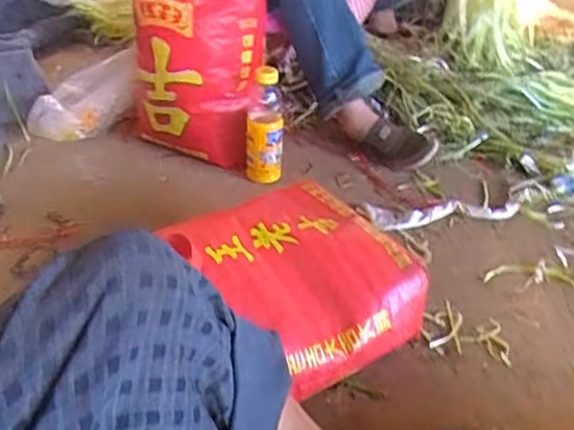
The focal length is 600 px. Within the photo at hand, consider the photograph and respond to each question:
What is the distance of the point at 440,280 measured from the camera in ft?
3.121

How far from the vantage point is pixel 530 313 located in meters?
0.917

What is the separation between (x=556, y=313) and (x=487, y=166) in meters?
0.430

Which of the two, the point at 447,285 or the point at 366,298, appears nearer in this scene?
the point at 366,298

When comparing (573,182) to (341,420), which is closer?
(341,420)

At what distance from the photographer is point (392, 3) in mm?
1657

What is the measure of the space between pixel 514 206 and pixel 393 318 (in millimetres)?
505

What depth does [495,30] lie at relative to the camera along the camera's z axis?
4.907 ft

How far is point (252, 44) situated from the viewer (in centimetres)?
112.1

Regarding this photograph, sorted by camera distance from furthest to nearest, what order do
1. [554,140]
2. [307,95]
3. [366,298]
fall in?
[307,95], [554,140], [366,298]

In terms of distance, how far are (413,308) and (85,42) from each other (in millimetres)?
1372

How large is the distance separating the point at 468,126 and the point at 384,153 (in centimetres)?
20.9

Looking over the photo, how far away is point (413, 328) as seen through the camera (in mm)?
800

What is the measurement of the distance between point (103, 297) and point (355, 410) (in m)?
0.494

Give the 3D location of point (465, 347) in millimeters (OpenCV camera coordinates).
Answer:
(252, 188, 857)

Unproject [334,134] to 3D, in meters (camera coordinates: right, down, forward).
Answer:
(0.102, -0.173, 1.298)

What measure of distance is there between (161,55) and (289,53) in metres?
0.499

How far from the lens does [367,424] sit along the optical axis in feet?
2.500

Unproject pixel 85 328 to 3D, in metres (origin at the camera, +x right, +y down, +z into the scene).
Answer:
(-0.120, 0.068, 0.356)

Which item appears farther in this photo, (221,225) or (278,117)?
(278,117)

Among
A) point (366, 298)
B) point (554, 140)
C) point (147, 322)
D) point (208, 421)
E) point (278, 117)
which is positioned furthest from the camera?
point (554, 140)

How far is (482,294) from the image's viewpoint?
94.3 cm

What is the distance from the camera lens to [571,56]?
5.206 ft
